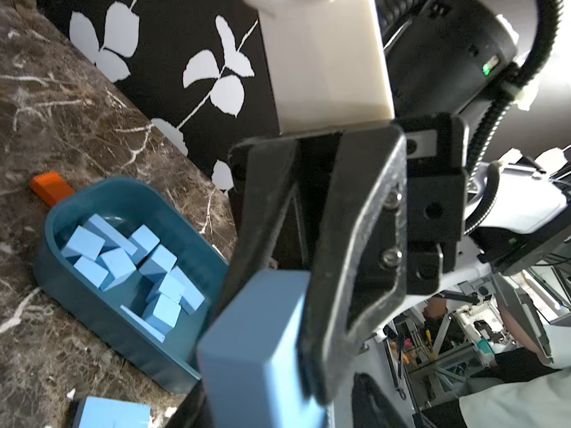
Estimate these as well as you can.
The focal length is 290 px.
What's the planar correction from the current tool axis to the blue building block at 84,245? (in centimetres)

Move 20.4 cm left and 6.6 cm down.

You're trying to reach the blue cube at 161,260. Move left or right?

It's left for the blue cube at 161,260.

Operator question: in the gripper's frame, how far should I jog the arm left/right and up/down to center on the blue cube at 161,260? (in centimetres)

Move 15.2 cm left and 11.7 cm down.

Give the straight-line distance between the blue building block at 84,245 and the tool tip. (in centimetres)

It's 29.1 cm.

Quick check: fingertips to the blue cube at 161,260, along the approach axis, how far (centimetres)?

I'd say 24.6 cm.

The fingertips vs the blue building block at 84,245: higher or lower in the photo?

The fingertips are lower in the photo.

